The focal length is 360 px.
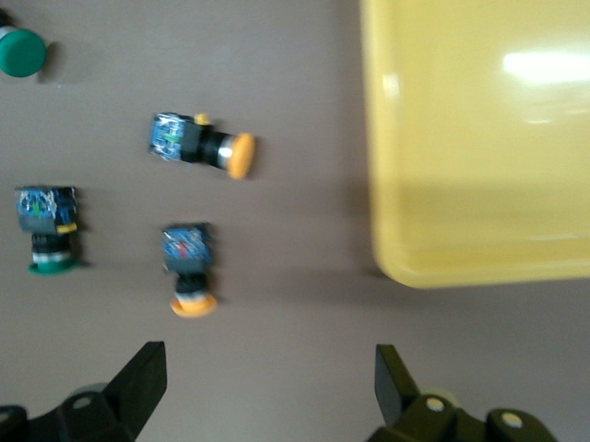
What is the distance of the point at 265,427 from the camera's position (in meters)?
0.372

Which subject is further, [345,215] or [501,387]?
[501,387]

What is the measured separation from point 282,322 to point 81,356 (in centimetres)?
21.5

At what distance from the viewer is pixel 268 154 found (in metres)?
0.307

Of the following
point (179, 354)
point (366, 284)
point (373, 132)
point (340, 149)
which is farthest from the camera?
point (179, 354)

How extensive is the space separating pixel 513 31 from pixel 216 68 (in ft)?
0.770

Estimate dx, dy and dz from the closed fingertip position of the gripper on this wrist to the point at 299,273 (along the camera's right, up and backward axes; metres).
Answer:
(0.012, 0.013, -0.167)

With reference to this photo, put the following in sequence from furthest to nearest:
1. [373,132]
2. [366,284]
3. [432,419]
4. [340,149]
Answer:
[366,284]
[340,149]
[373,132]
[432,419]

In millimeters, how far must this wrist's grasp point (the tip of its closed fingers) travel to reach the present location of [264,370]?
214

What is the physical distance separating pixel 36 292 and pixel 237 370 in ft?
0.705

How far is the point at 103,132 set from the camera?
1.017 ft

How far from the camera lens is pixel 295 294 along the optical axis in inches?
13.23

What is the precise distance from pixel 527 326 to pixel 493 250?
0.088m

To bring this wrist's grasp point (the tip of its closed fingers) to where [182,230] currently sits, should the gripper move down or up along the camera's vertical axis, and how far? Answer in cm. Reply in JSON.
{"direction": "up", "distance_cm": 5.3}

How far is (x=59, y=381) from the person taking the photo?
37.6cm

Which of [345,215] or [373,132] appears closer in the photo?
[373,132]

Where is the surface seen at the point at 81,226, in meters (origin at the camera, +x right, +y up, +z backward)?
(-0.203, -0.003, -0.333)

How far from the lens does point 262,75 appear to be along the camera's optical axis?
0.954 feet

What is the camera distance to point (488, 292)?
322 mm

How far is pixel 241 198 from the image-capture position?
0.318 m

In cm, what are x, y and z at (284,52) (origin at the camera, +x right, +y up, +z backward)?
(-1.0, 13.7, -28.5)

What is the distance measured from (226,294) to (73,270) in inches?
5.98

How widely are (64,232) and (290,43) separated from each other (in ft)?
0.839

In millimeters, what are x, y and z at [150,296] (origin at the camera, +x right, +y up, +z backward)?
(-143, -72, -346)

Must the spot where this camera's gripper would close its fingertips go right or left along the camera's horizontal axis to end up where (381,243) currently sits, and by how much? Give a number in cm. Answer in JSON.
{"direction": "right", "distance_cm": 7.9}

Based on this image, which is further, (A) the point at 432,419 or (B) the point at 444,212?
(B) the point at 444,212

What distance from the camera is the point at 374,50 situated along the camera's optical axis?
0.264 meters
